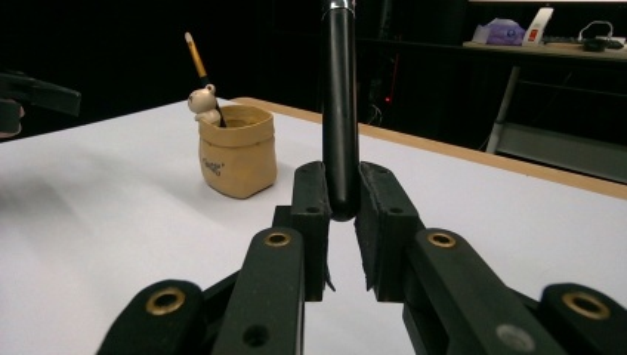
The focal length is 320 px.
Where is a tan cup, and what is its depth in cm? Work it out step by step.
Location: (235, 150)
Opposite edges: (199, 153), (273, 150)
Apparent size = √((273 - 199)² + (153 - 150)²) = 74 px
True size ≈ 7.4 cm
Distance from the camera = focal length × true size / apparent size = 320 × 7.4 / 74 = 32.0 cm
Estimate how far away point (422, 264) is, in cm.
6.1
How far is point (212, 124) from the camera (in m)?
0.297
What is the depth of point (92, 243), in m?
0.265
